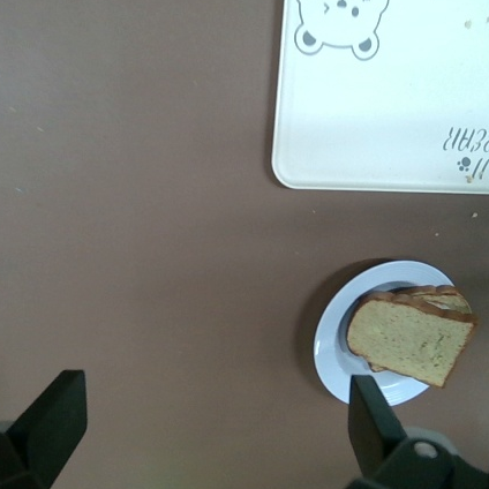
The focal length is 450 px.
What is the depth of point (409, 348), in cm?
57.7
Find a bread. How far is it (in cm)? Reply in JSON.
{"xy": [408, 337], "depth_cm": 57.0}
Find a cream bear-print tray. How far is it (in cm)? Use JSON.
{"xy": [421, 64], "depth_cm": 54.3}
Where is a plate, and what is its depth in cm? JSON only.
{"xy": [337, 363], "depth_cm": 60.7}
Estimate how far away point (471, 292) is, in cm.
65.3
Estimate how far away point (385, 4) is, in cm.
51.6
